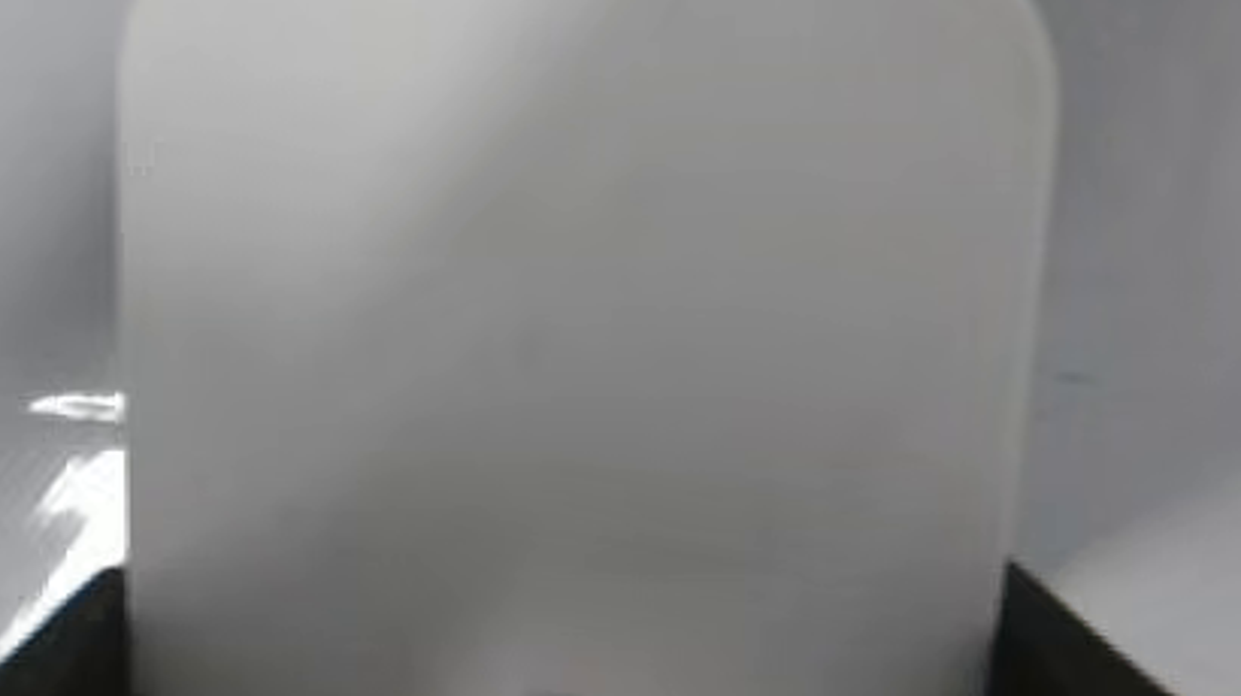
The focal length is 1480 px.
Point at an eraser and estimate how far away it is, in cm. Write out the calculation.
Position in the image: (579, 376)
Opposite edges: (131, 489), (1015, 502)
Apparent size = sqrt((1015 - 131)^2 + (502 - 489)^2) = 884 px
True size ≈ 6.1 cm
Distance = focal length * true size / apparent size = 1480 * 6.1 / 884 = 10.2 cm
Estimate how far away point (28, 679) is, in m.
0.096
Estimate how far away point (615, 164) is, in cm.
9.8
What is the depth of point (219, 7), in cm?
9.6
